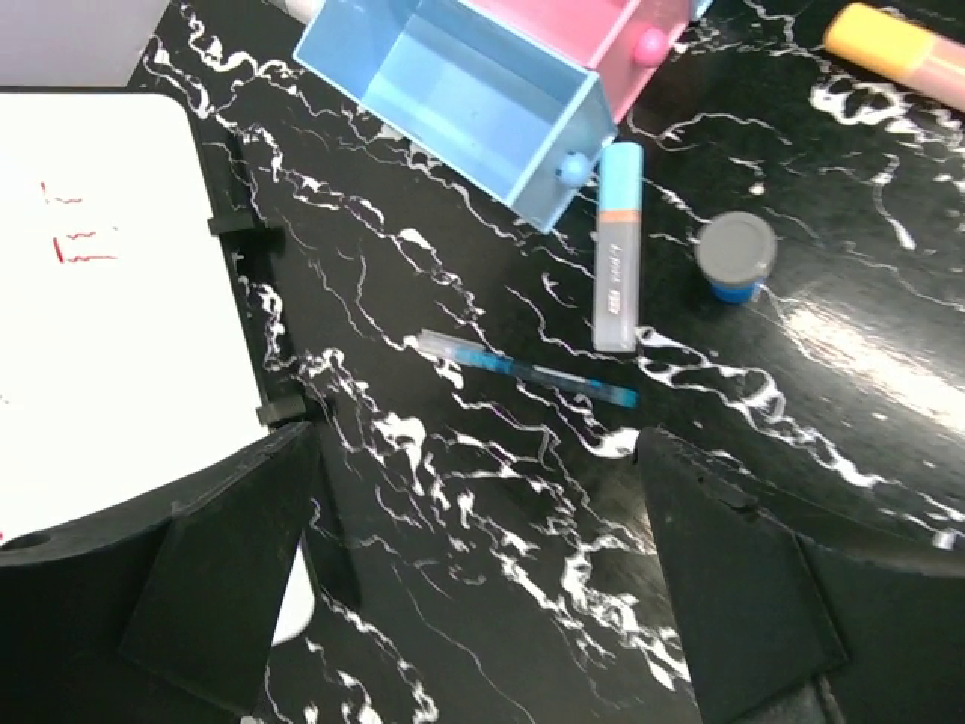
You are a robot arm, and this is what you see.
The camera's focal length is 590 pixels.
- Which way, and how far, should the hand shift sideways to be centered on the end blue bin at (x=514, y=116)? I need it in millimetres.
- 19 mm to the right
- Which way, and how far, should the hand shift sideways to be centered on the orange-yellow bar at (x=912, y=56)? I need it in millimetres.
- 207 mm to the right
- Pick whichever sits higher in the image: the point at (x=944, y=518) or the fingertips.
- the fingertips
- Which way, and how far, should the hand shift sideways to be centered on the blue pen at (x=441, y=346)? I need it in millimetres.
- 27 mm to the left
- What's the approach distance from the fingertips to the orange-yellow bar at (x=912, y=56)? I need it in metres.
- approximately 0.215 m
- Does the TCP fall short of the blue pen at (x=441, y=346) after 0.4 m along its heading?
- nope
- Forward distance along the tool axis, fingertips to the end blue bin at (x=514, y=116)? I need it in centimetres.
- approximately 27.3 cm
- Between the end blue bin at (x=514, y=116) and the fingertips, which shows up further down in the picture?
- the fingertips
